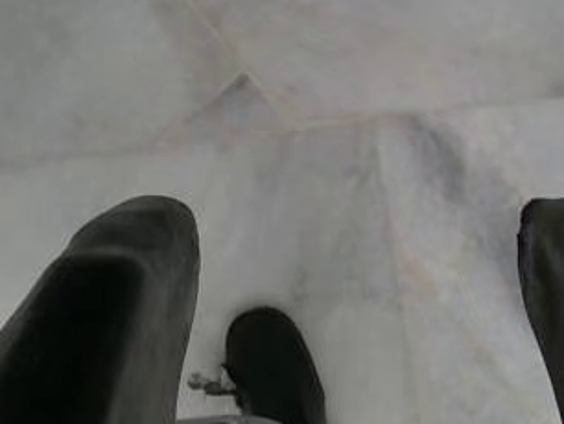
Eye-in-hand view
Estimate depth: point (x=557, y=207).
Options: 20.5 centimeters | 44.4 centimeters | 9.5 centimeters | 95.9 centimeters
9.5 centimeters

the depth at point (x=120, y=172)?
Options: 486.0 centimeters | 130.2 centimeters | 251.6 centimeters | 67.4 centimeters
67.4 centimeters

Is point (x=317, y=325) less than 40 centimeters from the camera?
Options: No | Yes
No

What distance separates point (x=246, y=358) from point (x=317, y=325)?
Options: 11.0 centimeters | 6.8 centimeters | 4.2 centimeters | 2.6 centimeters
6.8 centimeters

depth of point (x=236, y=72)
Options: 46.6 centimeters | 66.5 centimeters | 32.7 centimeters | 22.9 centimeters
66.5 centimeters

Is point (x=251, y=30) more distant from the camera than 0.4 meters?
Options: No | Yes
Yes

